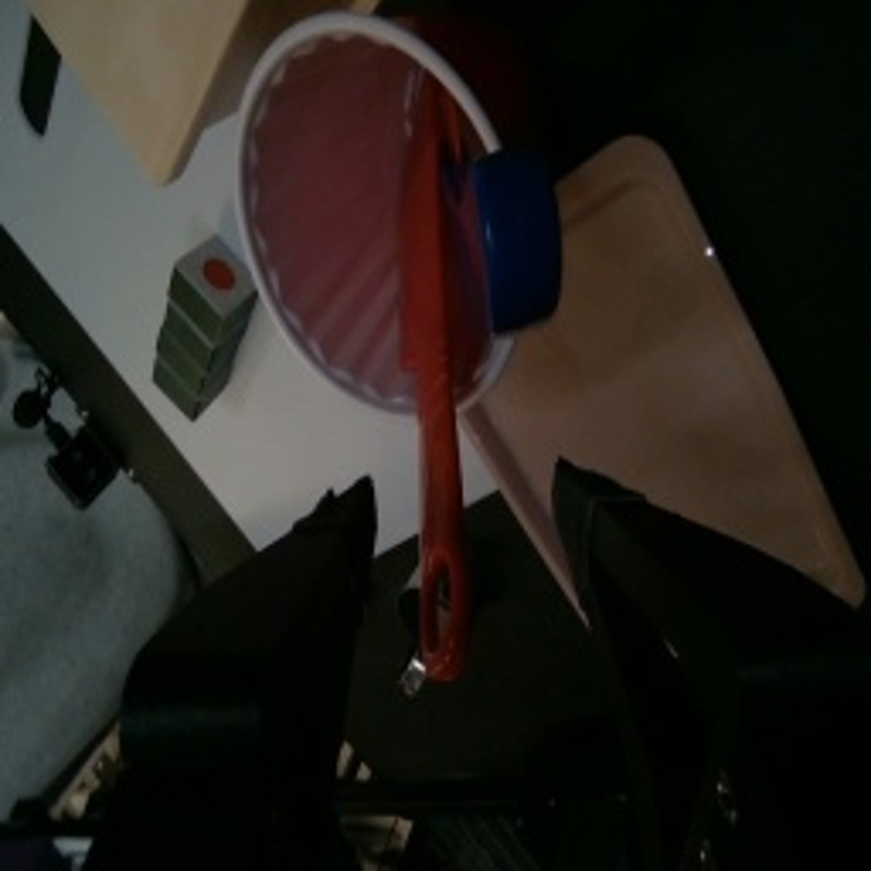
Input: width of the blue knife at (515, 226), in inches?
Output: 0.6 inches
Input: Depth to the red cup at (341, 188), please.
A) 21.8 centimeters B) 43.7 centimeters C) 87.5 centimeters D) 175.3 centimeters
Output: A
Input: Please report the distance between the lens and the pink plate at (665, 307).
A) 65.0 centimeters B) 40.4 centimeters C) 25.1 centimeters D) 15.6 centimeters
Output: C
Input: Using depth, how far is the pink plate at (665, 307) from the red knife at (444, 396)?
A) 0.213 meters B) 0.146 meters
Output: B
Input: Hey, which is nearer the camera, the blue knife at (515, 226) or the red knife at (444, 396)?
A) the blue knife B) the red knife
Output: A
